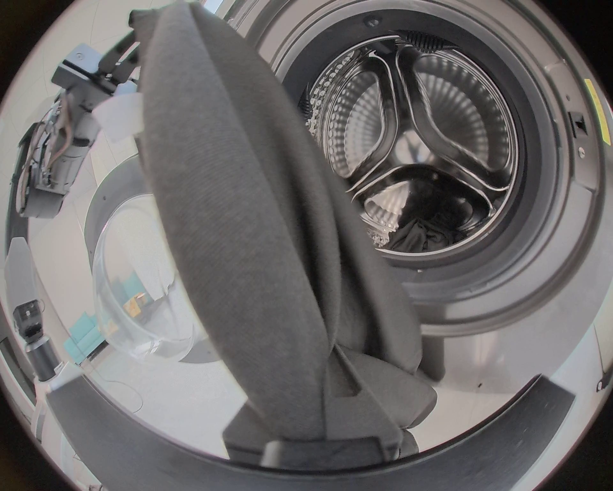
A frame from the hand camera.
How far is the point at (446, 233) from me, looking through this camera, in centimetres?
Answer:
29.2 cm.
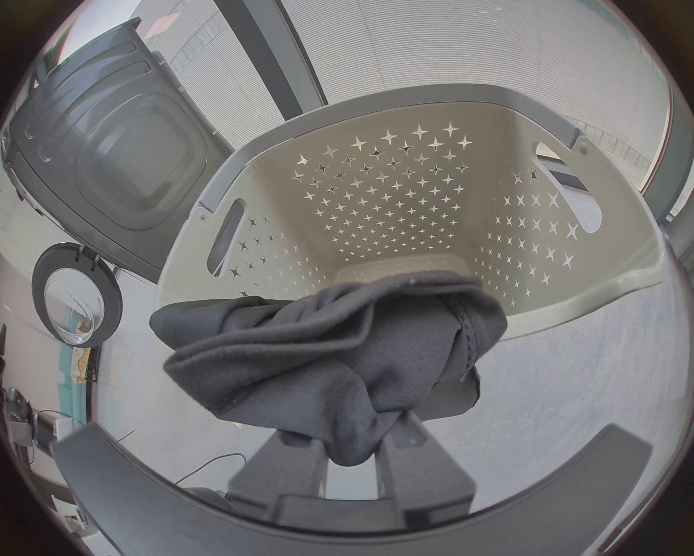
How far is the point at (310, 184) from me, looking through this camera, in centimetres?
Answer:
25.1 cm.
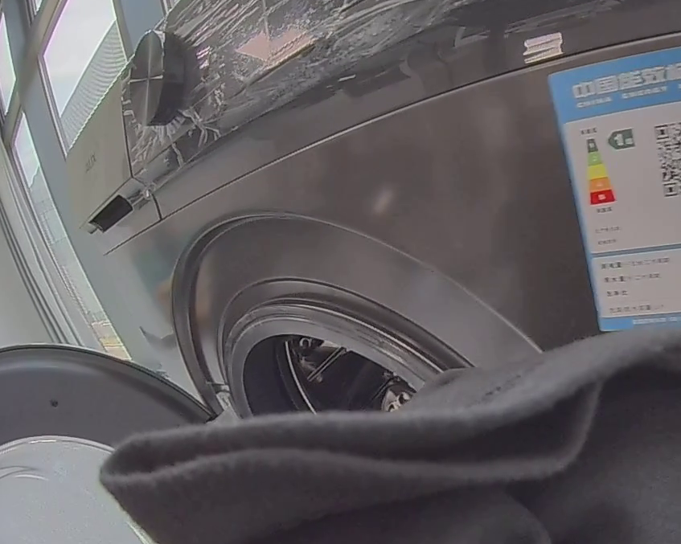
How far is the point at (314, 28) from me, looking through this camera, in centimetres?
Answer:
17.1 cm.
